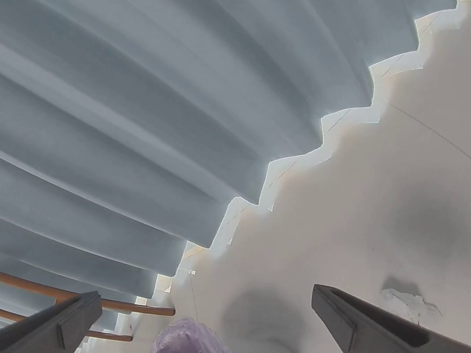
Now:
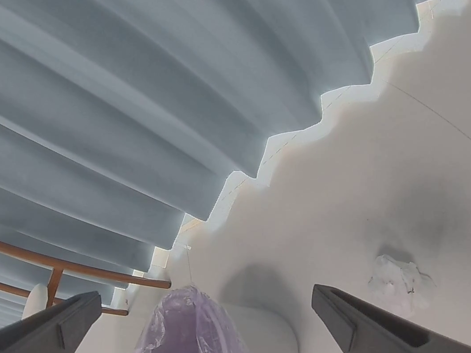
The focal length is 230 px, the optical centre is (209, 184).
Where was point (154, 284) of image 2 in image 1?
[157, 312]
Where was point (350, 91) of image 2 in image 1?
[350, 113]
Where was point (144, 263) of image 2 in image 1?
[147, 290]
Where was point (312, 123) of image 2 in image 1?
[312, 148]
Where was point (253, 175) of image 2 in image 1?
[254, 201]
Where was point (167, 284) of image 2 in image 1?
[171, 311]
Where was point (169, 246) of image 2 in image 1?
[172, 273]
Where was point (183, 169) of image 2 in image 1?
[184, 197]
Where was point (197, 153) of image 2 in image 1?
[197, 181]
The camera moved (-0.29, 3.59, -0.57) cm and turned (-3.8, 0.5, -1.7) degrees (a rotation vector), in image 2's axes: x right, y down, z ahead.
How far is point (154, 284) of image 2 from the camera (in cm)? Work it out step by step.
Same point in image 1: (157, 312)
Lens distortion: too large to triangulate
Depth by eye ≈ 76.1 cm
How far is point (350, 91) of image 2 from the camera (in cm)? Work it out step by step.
Same point in image 1: (350, 113)
Lens distortion: too large to triangulate
Depth by eye ≈ 54.2 cm
